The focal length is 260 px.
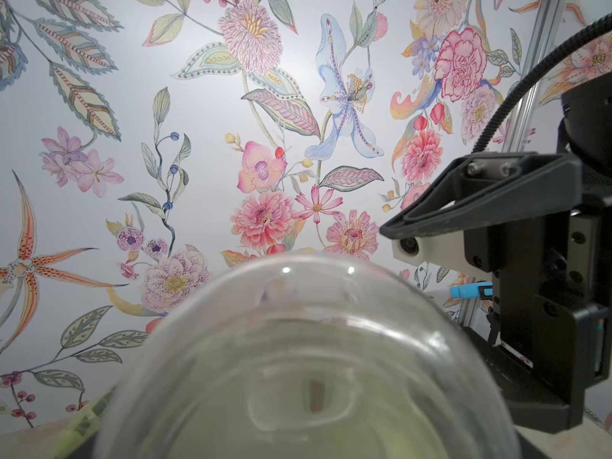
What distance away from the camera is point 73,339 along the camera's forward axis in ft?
1.39

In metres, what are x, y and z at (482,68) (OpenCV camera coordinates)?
(0.439, -0.375, 0.626)

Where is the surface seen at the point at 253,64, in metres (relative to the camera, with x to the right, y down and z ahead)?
(-0.088, -0.257, 0.422)

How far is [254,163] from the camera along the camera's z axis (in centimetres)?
46.5

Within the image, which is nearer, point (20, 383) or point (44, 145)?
point (44, 145)

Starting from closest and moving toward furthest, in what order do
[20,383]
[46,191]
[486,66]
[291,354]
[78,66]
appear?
[291,354] < [78,66] < [46,191] < [20,383] < [486,66]

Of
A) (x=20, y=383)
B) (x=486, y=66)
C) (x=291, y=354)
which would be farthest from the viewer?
(x=486, y=66)

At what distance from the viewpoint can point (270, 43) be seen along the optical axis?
0.42 metres

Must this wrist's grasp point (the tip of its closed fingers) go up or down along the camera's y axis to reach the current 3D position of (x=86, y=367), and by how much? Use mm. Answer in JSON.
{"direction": "down", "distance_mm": 171}

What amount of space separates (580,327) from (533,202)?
63 millimetres

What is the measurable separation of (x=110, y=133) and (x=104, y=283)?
221mm

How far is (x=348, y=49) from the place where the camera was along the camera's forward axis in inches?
18.88

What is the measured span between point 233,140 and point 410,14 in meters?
0.44

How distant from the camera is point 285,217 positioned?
517 mm

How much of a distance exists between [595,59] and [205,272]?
3.192 ft

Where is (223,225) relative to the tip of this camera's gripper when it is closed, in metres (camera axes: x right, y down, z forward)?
(-0.153, -0.055, 0.376)

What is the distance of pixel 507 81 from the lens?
2.205ft

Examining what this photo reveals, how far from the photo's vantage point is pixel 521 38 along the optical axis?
65.1cm

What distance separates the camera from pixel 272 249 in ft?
1.73

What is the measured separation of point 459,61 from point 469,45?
0.04 meters

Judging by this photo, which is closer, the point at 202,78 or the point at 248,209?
the point at 202,78

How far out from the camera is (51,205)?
0.37m

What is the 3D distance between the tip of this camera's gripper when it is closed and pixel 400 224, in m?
0.07

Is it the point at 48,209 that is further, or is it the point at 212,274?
the point at 212,274

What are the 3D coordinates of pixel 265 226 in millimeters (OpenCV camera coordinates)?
(-79, -7, 506)

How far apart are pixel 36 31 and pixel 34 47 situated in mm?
17

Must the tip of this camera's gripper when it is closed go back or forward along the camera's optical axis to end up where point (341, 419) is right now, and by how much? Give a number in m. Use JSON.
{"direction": "back", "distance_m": 0.031}
